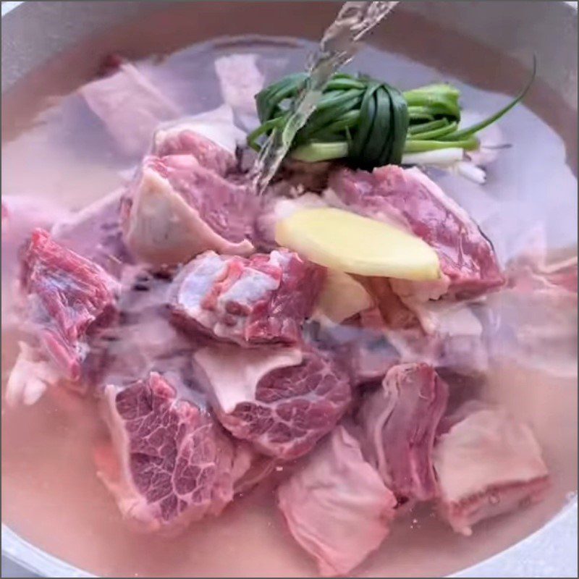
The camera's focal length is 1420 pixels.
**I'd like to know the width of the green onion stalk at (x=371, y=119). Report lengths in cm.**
3.5 centimeters

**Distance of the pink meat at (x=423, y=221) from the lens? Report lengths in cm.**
50.6 centimeters

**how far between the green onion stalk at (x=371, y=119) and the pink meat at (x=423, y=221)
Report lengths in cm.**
4.8 centimeters

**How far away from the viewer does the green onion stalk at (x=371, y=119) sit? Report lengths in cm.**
52.9 centimeters

